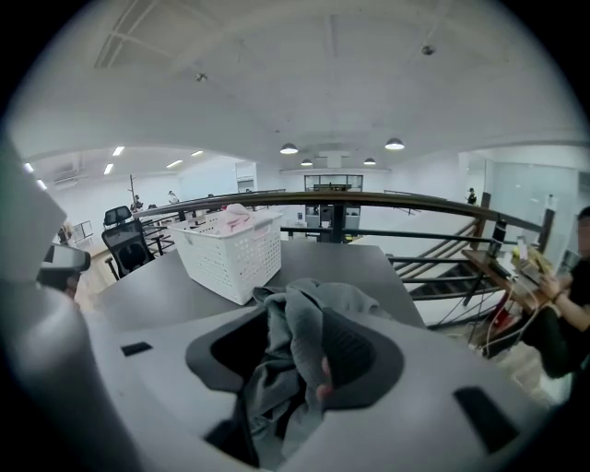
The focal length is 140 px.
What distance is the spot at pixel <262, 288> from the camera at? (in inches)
Approximately 13.8 inches.

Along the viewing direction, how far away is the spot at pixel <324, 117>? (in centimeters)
About 341.2 centimeters from the camera.

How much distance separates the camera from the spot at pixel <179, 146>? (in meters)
Roughly 1.988 meters from the viewpoint.

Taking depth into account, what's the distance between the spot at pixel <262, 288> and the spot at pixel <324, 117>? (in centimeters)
That's roughly 499.1 centimeters.

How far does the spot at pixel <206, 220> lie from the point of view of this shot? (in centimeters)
Maybe 52.9 centimeters.

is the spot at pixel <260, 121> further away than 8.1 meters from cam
No.

